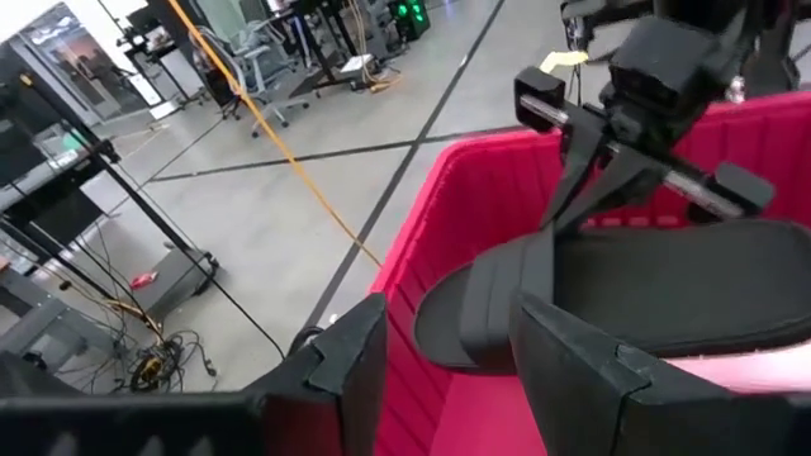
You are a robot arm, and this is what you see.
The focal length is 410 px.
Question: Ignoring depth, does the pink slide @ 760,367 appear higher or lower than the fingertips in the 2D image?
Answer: In the 2D image, the pink slide @ 760,367 appears lower than the fingertips.

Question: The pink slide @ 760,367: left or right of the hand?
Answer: That's right.

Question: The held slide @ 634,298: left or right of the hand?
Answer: That's right.

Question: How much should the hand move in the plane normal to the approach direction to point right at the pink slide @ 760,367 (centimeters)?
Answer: You'd move 29.8 centimeters to the right and 17.8 centimeters down.

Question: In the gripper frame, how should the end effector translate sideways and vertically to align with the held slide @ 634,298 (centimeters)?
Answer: To line the gripper up with the held slide @ 634,298 in its own frame, it should move 12.8 centimeters to the right and 6.8 centimeters down.

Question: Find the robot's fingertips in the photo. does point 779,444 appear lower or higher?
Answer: Point 779,444 is lower in the photo.

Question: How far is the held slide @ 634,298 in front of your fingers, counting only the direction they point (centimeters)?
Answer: Estimated 12.5 centimeters.

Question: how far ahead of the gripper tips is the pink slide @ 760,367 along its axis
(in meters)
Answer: 0.199 meters ahead.

